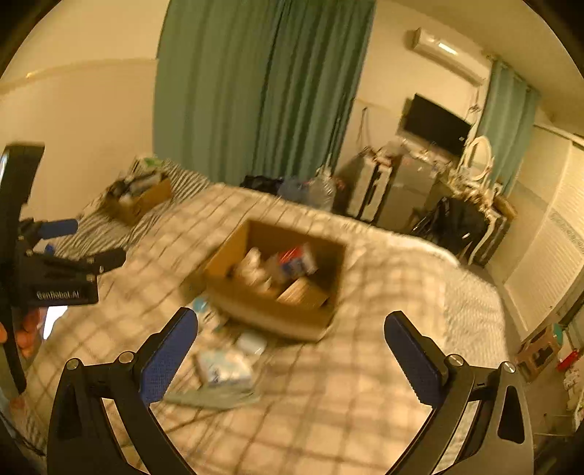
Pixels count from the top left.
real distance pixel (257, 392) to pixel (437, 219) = 1.533 meters
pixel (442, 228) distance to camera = 1.282 meters
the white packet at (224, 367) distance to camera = 0.273 meters
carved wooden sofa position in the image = Not visible
